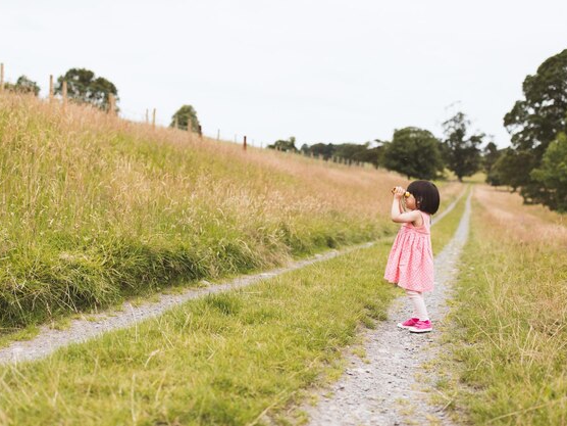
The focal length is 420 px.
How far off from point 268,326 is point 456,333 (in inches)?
88.5

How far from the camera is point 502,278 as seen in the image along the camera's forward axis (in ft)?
23.0

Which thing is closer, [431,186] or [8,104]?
[431,186]

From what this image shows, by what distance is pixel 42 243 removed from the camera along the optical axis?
17.5 feet

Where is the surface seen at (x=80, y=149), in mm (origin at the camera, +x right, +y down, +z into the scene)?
(-4314, -1341, 8922)

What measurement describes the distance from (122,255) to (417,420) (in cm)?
447

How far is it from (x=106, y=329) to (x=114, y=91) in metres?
68.2

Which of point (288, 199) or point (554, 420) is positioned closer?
point (554, 420)

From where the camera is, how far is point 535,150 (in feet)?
92.5

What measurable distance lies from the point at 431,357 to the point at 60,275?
14.2 ft

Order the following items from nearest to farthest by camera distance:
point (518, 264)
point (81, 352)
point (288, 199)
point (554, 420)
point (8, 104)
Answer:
point (554, 420) < point (81, 352) < point (518, 264) < point (8, 104) < point (288, 199)

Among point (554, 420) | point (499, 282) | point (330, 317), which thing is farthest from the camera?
point (499, 282)

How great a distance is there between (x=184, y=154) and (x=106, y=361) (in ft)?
34.2

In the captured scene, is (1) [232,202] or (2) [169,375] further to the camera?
(1) [232,202]

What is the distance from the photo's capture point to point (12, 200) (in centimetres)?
620

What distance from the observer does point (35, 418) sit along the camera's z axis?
243 centimetres

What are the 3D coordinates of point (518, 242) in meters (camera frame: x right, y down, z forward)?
(6.48, 0.81, 11.43)

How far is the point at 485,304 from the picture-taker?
5.61 meters

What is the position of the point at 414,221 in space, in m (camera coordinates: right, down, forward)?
(1.69, 0.11, 5.37)

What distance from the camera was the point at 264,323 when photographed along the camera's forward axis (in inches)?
173

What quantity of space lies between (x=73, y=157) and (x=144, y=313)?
16.4 ft

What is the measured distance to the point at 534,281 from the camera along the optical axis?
6.50m

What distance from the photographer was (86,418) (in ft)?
8.01
